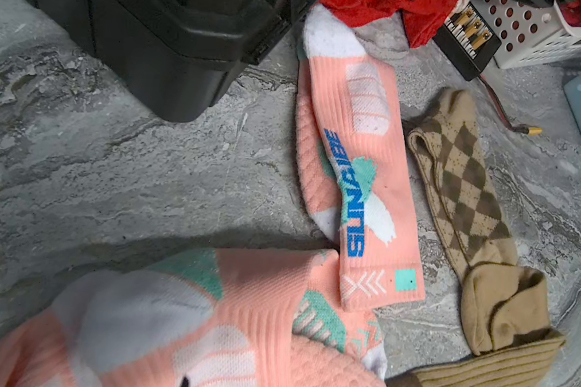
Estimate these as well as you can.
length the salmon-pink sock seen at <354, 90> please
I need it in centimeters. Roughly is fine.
20 centimeters.
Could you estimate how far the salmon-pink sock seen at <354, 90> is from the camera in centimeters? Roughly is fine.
30 centimeters.
